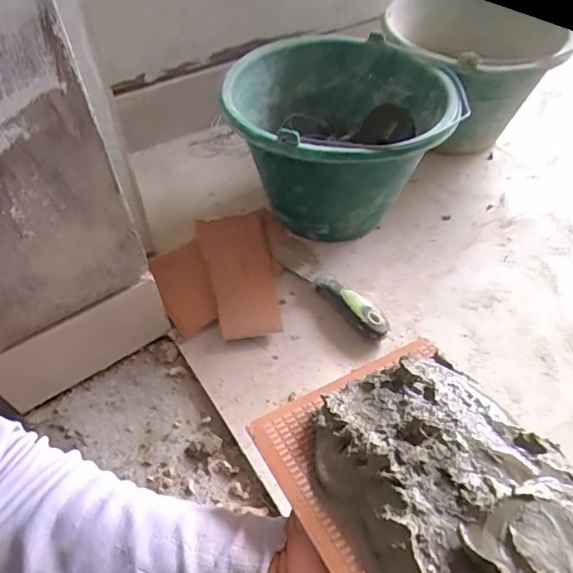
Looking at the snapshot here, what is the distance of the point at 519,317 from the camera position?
21.80 inches

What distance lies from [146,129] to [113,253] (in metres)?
0.37

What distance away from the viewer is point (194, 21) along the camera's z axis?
0.67m

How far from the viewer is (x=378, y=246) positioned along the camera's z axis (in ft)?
2.06

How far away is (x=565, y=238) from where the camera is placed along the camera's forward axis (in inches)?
25.14

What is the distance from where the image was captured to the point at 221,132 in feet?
2.45

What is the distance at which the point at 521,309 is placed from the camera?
22.05 inches

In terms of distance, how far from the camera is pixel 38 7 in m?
0.28

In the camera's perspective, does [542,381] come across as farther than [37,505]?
Yes

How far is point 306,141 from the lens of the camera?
0.47m

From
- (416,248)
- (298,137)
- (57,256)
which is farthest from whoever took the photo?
(416,248)

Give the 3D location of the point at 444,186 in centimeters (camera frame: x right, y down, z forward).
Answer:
(23.6, -15.0, 71.6)

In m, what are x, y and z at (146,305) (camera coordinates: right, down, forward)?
(-0.146, 0.020, 0.500)

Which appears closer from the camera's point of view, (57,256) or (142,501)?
(142,501)

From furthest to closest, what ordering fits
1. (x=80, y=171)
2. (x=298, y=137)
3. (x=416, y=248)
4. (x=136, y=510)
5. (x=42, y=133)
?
(x=416, y=248)
(x=298, y=137)
(x=80, y=171)
(x=42, y=133)
(x=136, y=510)

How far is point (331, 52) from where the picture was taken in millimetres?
600

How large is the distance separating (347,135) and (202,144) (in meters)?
0.23

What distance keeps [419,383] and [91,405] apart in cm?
37.3

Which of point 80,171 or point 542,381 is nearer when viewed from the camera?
point 80,171

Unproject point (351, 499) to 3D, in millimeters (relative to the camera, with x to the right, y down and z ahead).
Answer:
(32, 106, 238)

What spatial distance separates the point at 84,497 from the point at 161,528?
2.01 inches

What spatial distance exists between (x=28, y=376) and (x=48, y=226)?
0.17m

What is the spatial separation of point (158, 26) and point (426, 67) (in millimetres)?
372
